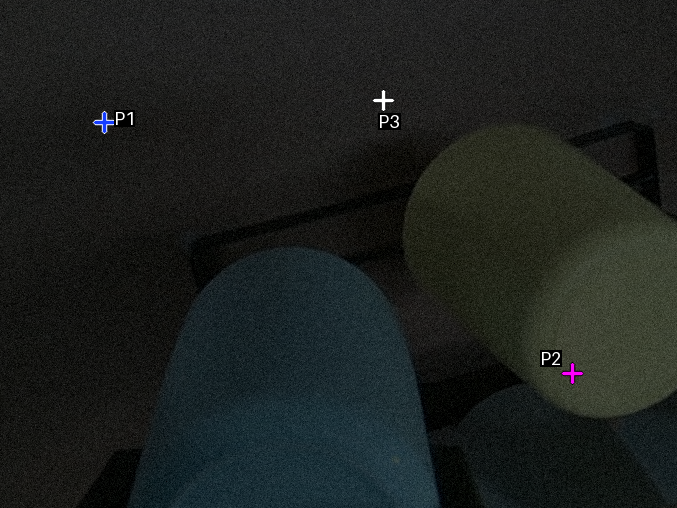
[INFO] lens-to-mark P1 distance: 295 millimetres.
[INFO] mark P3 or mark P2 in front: Mark P2.
